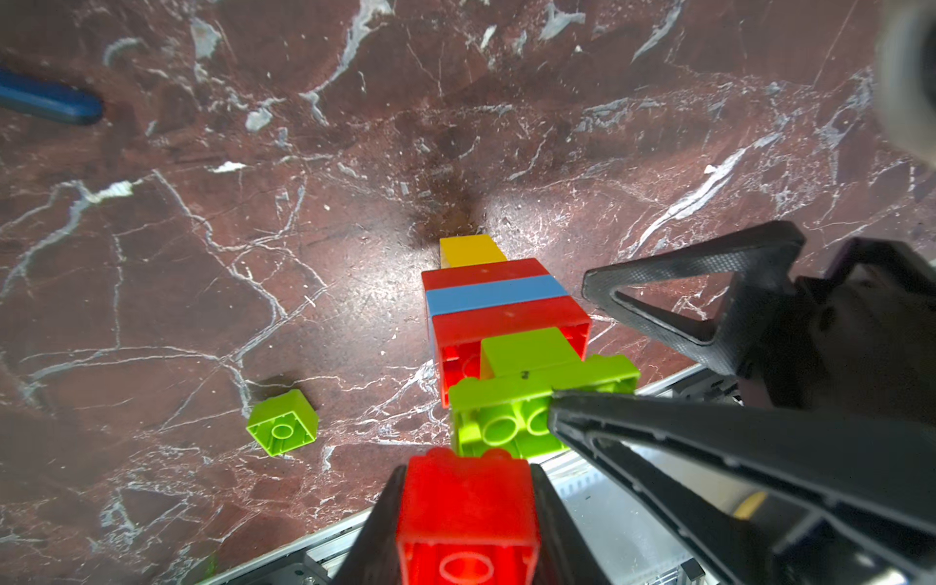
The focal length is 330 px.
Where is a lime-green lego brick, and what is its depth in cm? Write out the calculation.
Position in the image: (284, 419)
Endpoints: (272, 397), (293, 449)
Size in the image = sqrt((293 - 272)^2 + (449 - 397)^2) = 56 px
Physical size: about 3.7 cm
Distance = focal length * physical size / size in the image = 330 * 3.7 / 56 = 21.8 cm
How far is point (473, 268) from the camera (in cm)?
16.7
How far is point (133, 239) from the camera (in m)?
0.17
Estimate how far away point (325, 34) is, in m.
0.15
